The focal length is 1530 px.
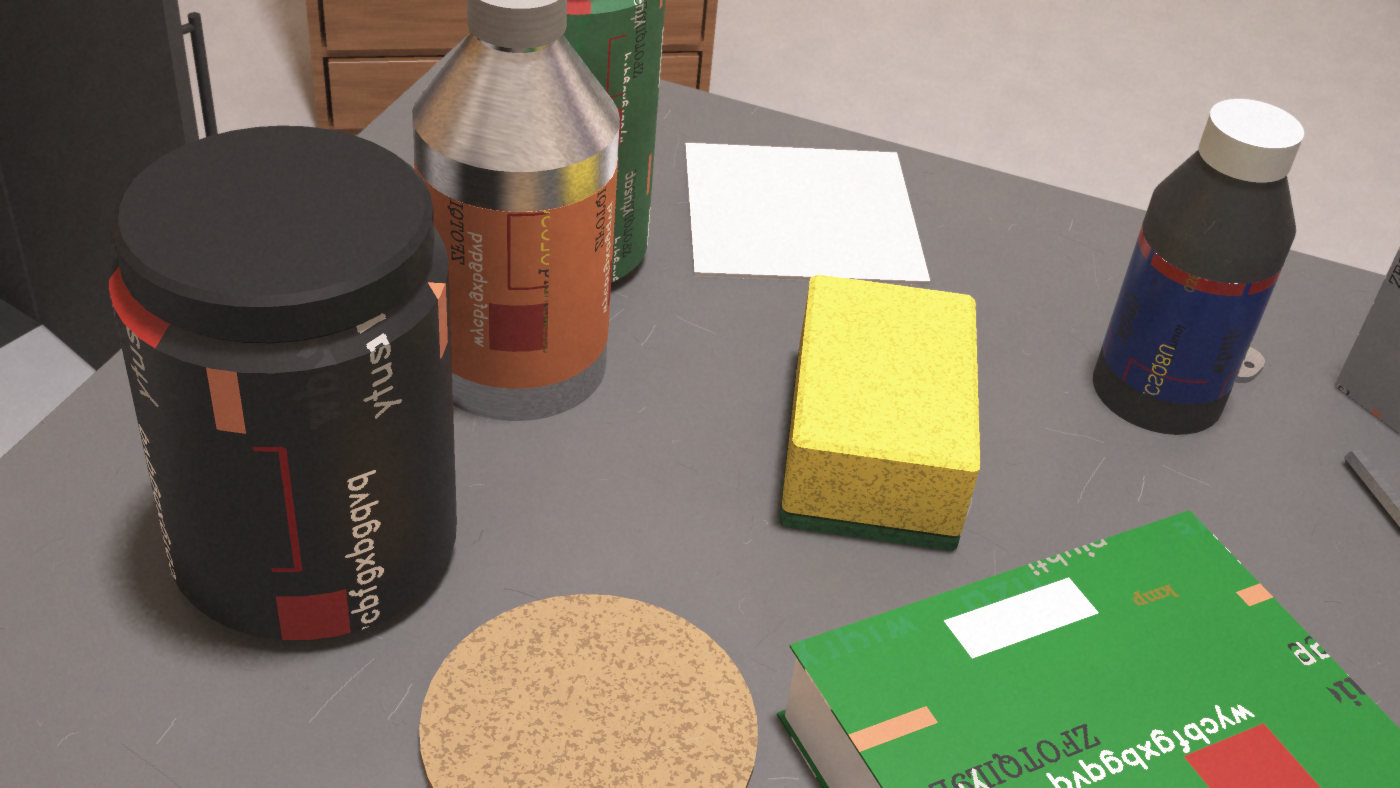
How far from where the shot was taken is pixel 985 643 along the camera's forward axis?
0.431m

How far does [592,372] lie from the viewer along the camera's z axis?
53.8 cm

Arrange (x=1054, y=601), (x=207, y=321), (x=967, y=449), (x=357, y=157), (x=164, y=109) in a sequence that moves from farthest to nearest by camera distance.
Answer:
(x=164, y=109) → (x=967, y=449) → (x=1054, y=601) → (x=357, y=157) → (x=207, y=321)

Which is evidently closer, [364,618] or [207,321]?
[207,321]

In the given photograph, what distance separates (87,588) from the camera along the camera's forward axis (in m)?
0.460

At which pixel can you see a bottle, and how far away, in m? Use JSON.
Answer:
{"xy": [522, 209], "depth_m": 0.473}

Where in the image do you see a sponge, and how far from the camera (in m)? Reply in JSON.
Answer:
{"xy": [883, 414], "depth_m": 0.490}

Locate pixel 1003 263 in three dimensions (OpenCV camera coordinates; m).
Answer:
(0.124, -0.053, 0.626)

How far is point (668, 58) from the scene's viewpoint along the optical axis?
222.3 centimetres

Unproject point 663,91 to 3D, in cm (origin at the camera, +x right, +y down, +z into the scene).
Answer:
(-1.7, -14.0, 70.7)

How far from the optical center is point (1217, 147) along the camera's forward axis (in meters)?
0.494

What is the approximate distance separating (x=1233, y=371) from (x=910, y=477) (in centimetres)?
14.1

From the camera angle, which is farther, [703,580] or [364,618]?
[703,580]

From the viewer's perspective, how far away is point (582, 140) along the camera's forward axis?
0.472 m

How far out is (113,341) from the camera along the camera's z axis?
1.715 m

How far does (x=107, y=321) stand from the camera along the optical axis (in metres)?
1.699

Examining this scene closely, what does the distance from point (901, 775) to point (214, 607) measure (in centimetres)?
20.2

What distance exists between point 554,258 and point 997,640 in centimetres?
18.2
